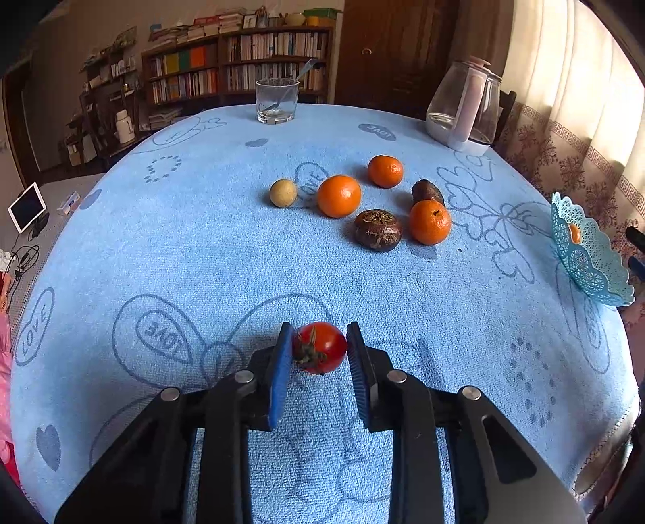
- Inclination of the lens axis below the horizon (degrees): 49 deg
